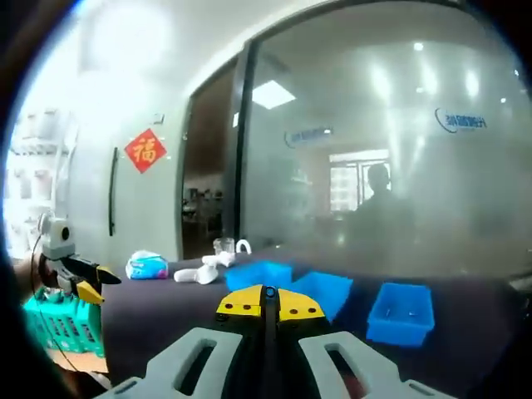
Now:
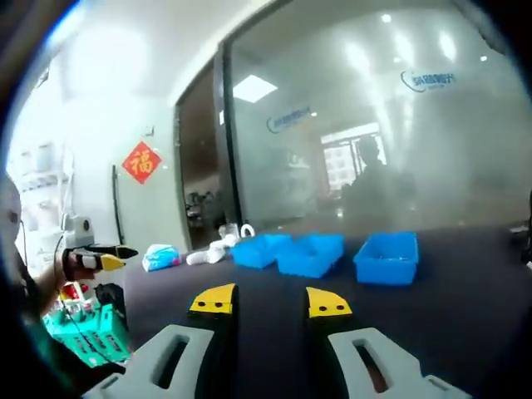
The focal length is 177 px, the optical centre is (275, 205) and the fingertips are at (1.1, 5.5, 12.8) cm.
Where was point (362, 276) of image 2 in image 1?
[374, 335]
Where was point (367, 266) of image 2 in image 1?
[380, 326]
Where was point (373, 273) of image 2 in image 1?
[385, 334]
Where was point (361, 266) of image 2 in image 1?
[374, 326]
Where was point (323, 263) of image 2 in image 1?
[329, 311]
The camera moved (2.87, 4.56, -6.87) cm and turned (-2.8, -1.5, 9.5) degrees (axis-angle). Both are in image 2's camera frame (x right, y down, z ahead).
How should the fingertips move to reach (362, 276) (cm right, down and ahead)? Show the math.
Same point in image 1: (374, 335)
Lens distortion: too large to triangulate
Estimated depth ≈ 27.7 cm
Right of the camera ≈ 15.8 cm
Down from the camera ≈ 12.9 cm
From the fingertips = (right, down, depth) − fingertips = (15.8, 12.9, 27.7) − (1.1, 5.5, 12.8) = (14.7, 7.4, 14.9) cm
Between the fingers? no
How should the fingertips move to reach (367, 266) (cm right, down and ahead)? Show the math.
Same point in image 1: (380, 326)
Lens distortion: too large to triangulate
Estimated depth ≈ 26.7 cm
Right of the camera ≈ 16.2 cm
Down from the camera ≈ 10.7 cm
From the fingertips = (right, down, depth) − fingertips = (16.2, 10.7, 26.7) − (1.1, 5.5, 12.8) = (15.1, 5.2, 13.9) cm
Between the fingers? no
